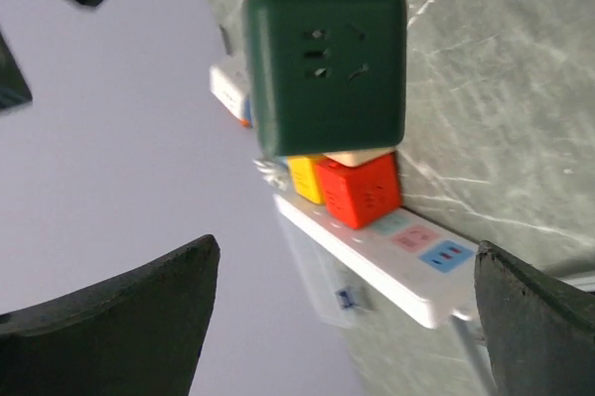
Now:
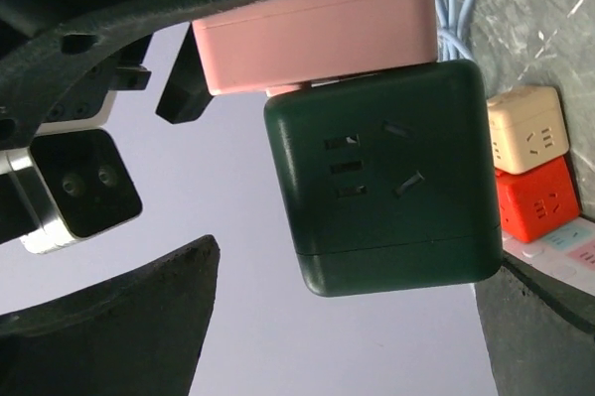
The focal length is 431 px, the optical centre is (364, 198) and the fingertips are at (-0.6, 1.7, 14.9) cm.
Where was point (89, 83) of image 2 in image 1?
out of view
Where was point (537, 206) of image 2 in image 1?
[367, 197]
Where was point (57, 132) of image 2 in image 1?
out of view
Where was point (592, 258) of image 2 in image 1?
[408, 242]
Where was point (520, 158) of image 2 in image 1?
[355, 153]
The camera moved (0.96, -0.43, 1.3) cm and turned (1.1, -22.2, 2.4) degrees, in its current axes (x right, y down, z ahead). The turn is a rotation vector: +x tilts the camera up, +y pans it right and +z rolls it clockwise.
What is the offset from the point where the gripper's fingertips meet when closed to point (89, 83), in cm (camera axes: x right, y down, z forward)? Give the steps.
In image 1: out of view, so can't triangulate
Depth ~ 14.0 cm
Right of the camera = (x - centre x) * depth / focal length = (89 - 364) * 14.0 / 431 = -8.9 cm
Down from the camera = (y - centre y) * depth / focal length = (83 - 198) * 14.0 / 431 = -3.7 cm
Offset = (right, down, depth) - fingertips = (-8.9, -3.7, 14.0) - (-0.6, 1.7, 14.9) = (-8.3, -5.4, -0.9) cm
Between the fingers? no
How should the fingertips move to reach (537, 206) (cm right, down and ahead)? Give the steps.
In image 1: (367, 197)
Lens distortion: small
Without the rotation = (367, 197) rotated by (-1.1, 22.2, -2.4) degrees = (543, 202)
Shift in x = 543 - 537 = 6 px, too small to triangulate
Depth ~ 36.8 cm
Right of the camera ~ 14.9 cm
Down from the camera ~ 0.8 cm
Offset = (right, down, depth) - fingertips = (14.9, 0.8, 36.8) - (-0.6, 1.7, 14.9) = (15.5, -0.9, 21.9) cm
Between the fingers? no
